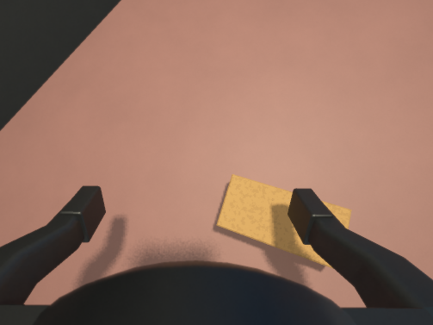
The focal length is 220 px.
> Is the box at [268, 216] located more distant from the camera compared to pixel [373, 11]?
no
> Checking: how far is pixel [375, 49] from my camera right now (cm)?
about 19 centimetres
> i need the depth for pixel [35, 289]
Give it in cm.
about 17 centimetres
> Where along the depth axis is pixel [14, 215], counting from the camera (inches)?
about 7 inches
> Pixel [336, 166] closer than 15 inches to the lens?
yes
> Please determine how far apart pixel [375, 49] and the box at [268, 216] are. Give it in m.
about 0.17 metres
